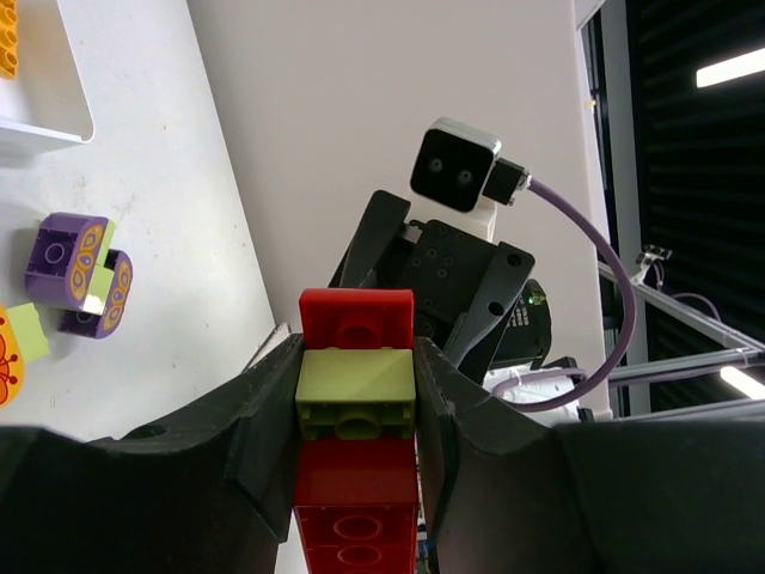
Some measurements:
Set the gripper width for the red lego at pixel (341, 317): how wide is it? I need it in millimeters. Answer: 18 mm
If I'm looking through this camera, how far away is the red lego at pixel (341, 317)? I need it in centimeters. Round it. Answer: 14 cm
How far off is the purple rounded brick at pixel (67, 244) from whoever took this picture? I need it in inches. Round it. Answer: 11 in
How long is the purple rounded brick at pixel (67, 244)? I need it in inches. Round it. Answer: 2 in
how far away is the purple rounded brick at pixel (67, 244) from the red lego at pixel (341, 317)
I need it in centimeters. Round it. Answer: 25 cm
